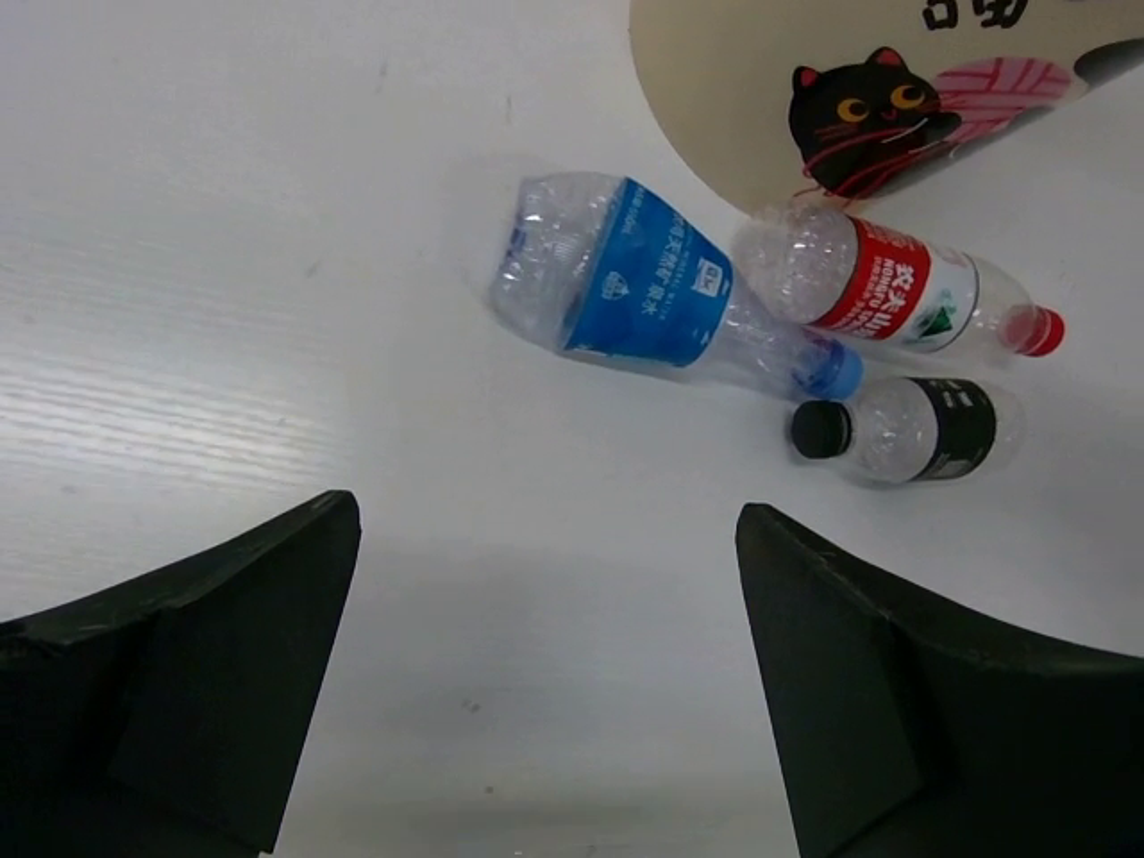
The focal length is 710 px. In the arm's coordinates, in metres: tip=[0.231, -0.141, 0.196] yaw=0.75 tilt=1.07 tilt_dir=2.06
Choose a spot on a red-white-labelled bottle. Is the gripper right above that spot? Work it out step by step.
Red-white-labelled bottle: pixel (835, 272)
Spot straight below the gripper: (384, 518)
Gap right in the image ≈ 0.211 m
Gap up in the image ≈ 0.128 m
Image right, in the arm's axes = (cos(yaw), sin(yaw)) = (cos(0.75), sin(0.75)) = (0.732, 0.682)
Image up, in the arm's axes = (-sin(yaw), cos(yaw)) = (-0.682, 0.732)
Move = gap right × image right + gap up × image up = 0.211 × (0.732, 0.682) + 0.128 × (-0.682, 0.732) = (0.067, 0.238) m
Goal = tip + move = (0.231, -0.141) + (0.067, 0.238) = (0.298, 0.097) m
Length of the move = √(0.067² + 0.238²) = 0.247 m
Lined up (within 0.02 m)? 0.247 ≥ 0.02, so no
